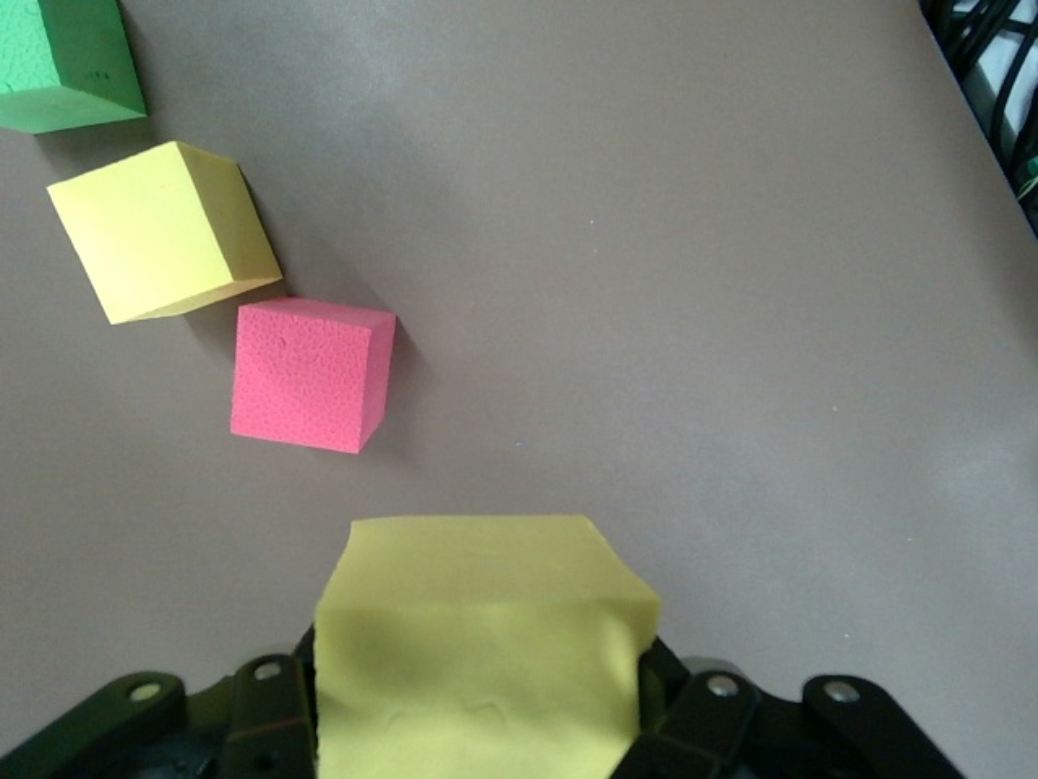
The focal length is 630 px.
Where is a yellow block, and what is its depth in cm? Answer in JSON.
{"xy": [164, 228], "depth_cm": 26.8}
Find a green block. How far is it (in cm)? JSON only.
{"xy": [67, 64], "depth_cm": 26.1}
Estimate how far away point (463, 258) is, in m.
0.33
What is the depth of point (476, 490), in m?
0.36
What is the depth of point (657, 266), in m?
0.34
